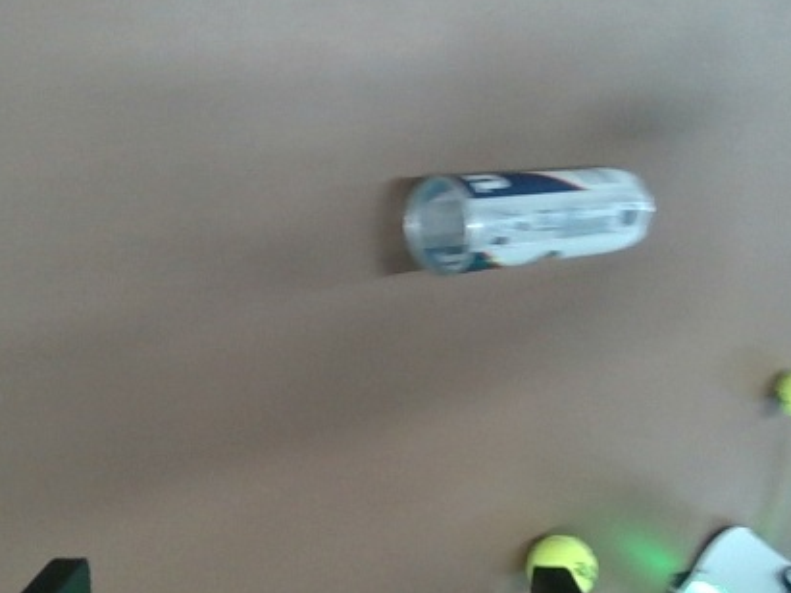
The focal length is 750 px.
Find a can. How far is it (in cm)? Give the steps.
Pixel: (470, 222)
Endpoints: (527, 171), (531, 261)
Apparent size = sqrt((531 - 527)^2 + (261 - 171)^2) = 90 px
True size ≈ 7.0 cm
Distance = focal length * true size / apparent size = 750 * 7.0 / 90 = 58.3 cm
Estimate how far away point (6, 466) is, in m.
0.475
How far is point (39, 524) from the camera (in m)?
0.497
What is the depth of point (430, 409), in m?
0.665
